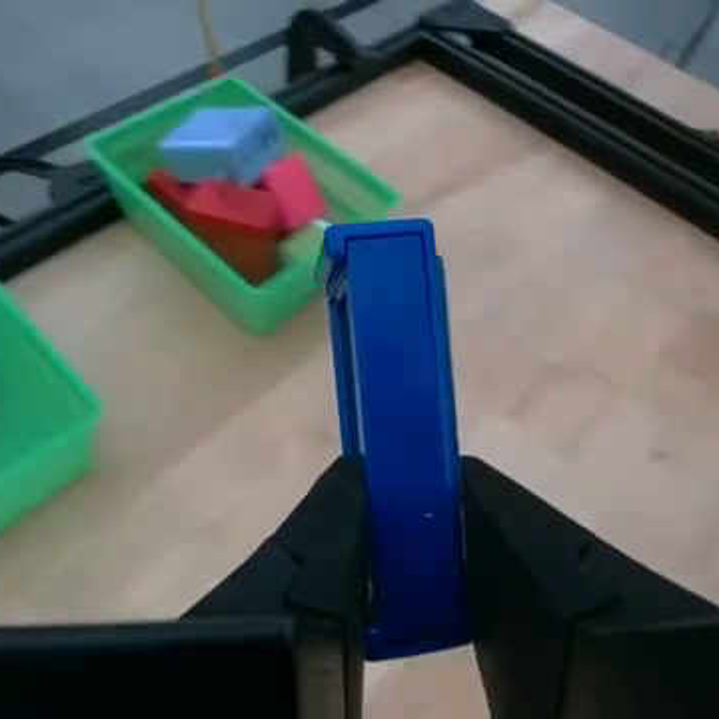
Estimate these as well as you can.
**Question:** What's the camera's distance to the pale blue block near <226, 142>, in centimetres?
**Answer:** 35.1 cm

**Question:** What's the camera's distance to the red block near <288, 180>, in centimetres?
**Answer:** 37.1 cm

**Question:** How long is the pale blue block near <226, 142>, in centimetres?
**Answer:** 7.0 cm

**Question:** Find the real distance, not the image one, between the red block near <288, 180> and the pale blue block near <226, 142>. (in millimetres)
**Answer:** 41 mm

